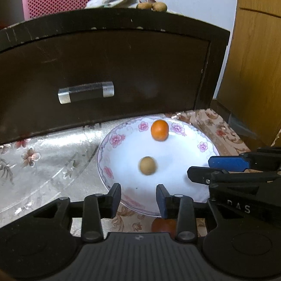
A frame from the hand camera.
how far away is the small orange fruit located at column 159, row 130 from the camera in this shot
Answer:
26.6 cm
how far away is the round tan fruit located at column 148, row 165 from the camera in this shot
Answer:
22.8 cm
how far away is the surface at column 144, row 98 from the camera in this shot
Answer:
29.8 cm
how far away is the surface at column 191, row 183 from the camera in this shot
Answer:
22.3 cm
